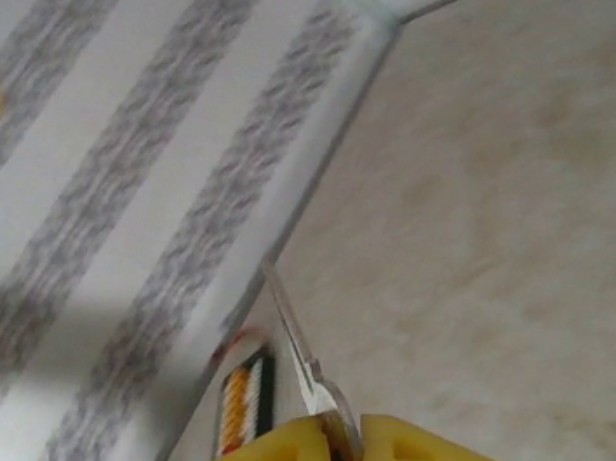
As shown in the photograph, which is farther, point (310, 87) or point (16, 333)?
point (310, 87)

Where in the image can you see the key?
(303, 352)

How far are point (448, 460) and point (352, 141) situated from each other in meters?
0.751

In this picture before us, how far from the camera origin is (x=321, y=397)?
0.089 meters

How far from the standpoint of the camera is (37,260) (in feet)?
2.476

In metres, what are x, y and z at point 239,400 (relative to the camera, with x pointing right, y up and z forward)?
(-0.063, -0.157, 0.642)

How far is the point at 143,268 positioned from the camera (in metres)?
0.806

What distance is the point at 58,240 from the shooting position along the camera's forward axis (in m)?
0.763

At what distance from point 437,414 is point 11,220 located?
1.680ft

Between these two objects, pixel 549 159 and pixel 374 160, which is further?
pixel 374 160

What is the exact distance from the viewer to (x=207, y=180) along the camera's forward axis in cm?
83.5

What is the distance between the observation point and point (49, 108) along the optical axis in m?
0.752

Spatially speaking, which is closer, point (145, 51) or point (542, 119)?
point (542, 119)

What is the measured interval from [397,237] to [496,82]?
0.557 ft

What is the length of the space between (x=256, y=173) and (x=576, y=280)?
1.680 feet

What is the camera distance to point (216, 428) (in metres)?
0.666

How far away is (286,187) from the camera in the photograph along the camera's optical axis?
2.887 feet

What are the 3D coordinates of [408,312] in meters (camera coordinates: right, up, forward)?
(0.079, -0.064, 0.541)
